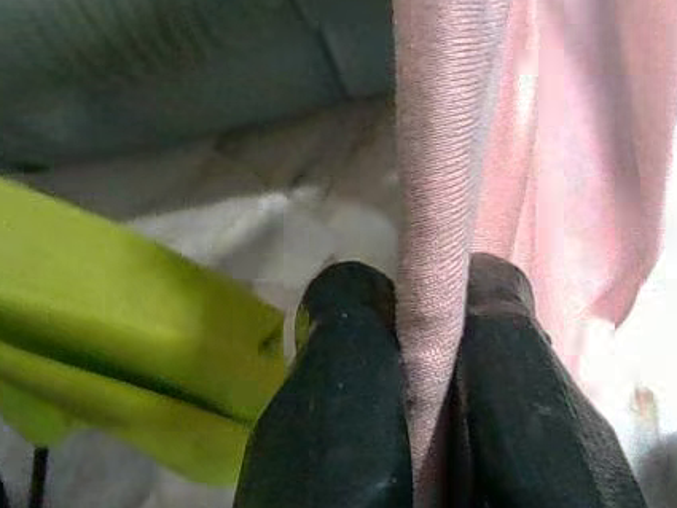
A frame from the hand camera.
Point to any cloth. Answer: (430, 269)
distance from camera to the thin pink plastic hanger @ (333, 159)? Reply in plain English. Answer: I'd need a view that shows the thin pink plastic hanger, and this one doesn't.
